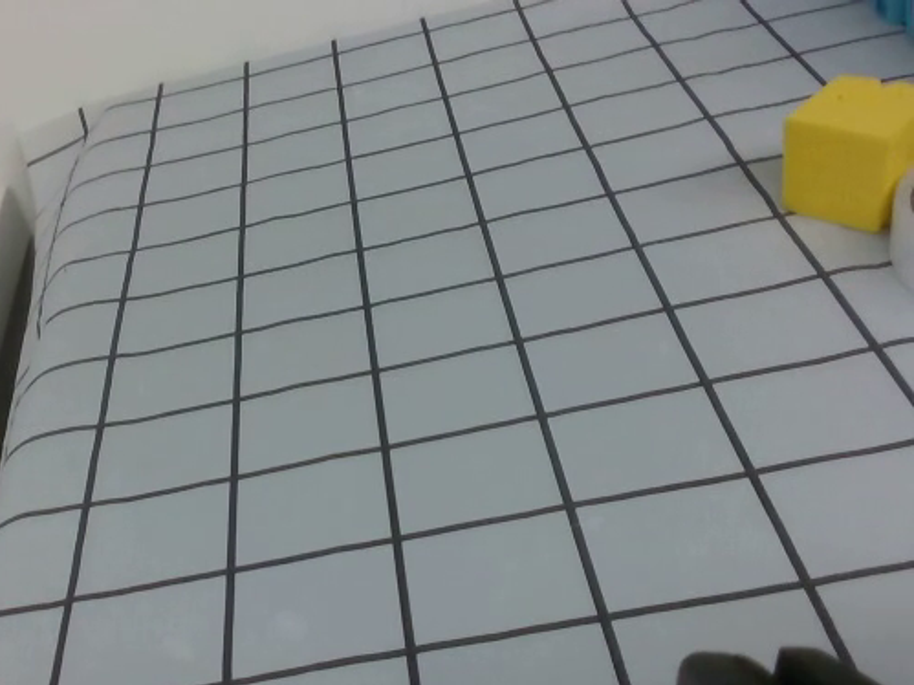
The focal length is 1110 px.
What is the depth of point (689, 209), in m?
0.395
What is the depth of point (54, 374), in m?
0.408
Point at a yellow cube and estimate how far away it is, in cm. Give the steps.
Pixel: (845, 151)
Opposite edges: (848, 76), (848, 228)
Size in the image = 228 - 76 = 152 px
Physical size ~ 5.1 cm
Depth = focal length * physical size / size in the image = 1110 * 5.1 / 152 = 37.2 cm
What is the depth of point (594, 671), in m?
0.261
